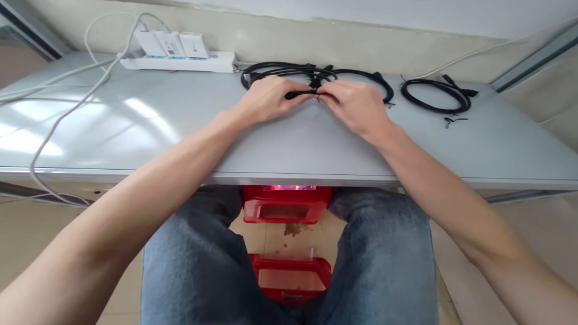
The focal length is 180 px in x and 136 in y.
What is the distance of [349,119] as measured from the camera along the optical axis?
0.265 m

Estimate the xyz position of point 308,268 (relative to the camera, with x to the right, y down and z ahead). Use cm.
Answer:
(7.6, 51.8, 74.1)

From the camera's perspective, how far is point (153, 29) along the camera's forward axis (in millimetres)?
326

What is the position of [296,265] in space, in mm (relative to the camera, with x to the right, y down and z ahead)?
(30, 495, 734)

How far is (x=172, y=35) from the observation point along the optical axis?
33.5 centimetres

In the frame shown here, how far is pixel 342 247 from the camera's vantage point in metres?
0.439

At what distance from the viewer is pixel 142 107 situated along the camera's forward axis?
0.628m

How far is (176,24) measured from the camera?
14.37 inches

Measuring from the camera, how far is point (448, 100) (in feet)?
1.303

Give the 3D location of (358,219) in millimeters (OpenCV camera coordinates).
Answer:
(147, 155, 397)

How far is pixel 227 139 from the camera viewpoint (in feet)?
0.847

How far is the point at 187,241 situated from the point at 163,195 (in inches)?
6.21

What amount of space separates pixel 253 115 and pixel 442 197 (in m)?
0.299

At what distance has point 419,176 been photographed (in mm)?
253

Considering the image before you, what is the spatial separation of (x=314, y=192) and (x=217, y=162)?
386 mm

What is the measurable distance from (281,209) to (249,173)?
0.663m
